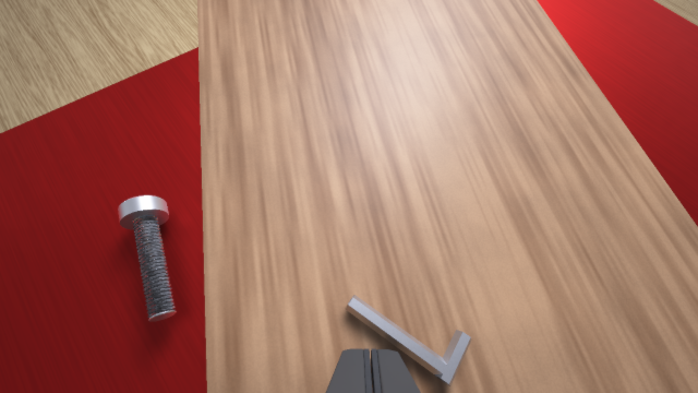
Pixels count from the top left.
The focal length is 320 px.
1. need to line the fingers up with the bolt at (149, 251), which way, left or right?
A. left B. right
A.
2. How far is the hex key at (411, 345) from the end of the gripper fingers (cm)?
1.8 cm.
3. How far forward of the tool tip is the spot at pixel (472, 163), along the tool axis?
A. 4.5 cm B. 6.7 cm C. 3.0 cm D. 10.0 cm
B.
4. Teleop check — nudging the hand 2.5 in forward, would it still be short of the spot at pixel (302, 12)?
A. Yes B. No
A.
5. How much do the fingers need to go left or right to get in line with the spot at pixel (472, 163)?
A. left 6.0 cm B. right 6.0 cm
B.
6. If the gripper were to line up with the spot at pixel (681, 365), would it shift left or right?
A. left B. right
B.
